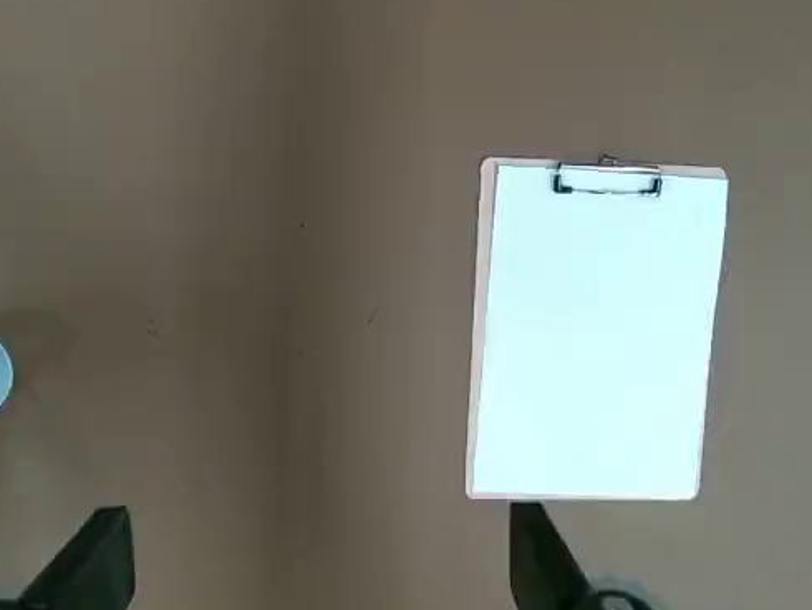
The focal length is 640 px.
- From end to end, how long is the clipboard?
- 31.6 centimetres.
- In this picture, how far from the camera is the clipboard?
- 57.8 centimetres.
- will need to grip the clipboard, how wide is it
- 22.2 centimetres.
